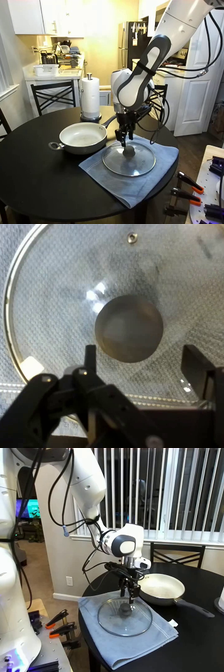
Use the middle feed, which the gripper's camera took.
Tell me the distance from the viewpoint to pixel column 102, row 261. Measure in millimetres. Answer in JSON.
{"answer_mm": 238}

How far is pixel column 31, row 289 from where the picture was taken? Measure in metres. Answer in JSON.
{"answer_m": 0.243}

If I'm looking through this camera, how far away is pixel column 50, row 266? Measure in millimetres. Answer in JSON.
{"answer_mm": 237}

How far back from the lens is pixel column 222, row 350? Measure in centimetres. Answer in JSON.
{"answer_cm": 25.7}

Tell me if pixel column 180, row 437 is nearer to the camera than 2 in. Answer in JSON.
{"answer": false}

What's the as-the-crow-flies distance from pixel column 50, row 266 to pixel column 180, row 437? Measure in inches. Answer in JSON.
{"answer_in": 8.2}

